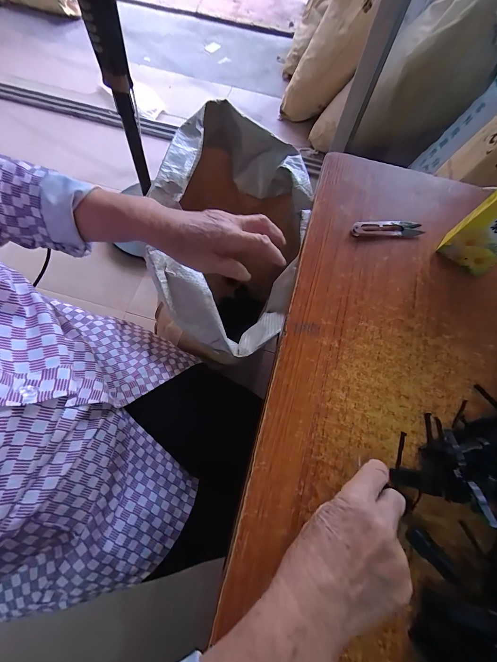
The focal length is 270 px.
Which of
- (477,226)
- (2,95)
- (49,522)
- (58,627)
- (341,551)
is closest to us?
(341,551)

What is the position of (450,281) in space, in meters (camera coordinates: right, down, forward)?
(0.271, -0.067, 0.367)

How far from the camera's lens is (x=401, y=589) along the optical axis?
7.62 inches

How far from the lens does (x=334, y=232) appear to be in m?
0.384

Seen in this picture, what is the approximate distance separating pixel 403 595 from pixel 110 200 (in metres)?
0.418

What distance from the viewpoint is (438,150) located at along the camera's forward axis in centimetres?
83.1

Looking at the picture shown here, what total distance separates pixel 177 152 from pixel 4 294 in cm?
32.3

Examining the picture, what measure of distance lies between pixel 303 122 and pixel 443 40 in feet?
1.896

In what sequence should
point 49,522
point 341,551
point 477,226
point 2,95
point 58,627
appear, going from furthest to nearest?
point 2,95 > point 58,627 > point 477,226 > point 49,522 > point 341,551

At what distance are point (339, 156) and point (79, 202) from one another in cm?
37.9

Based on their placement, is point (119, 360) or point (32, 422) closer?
point (32, 422)

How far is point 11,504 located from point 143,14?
8.181 feet

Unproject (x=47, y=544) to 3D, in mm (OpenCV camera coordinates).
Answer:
(-205, 217, 279)

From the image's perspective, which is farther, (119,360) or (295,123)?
(295,123)

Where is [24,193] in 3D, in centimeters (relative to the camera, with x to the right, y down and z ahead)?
(-22.4, -13.8, 27.5)

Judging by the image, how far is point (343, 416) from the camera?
1.007ft

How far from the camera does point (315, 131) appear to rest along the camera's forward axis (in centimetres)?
120.2

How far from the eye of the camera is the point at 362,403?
31.2 cm

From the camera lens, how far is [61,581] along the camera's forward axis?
29.5 cm

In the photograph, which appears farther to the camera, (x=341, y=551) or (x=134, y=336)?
(x=134, y=336)

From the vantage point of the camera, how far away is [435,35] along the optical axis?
2.462 feet

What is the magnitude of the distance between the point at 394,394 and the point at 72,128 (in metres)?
1.745

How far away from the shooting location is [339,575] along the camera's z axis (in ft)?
0.629
